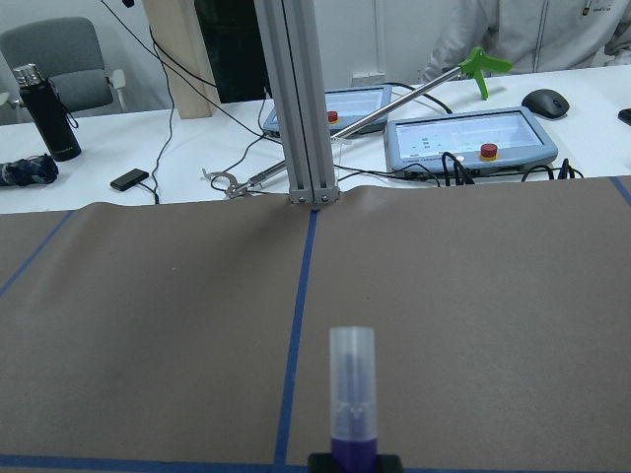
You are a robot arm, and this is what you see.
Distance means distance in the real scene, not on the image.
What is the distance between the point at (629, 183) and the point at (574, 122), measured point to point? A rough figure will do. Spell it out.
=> four hundred twenty-three millimetres
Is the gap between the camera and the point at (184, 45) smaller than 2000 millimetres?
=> yep
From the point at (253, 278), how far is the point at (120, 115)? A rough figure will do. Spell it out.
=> one thousand thirty-nine millimetres
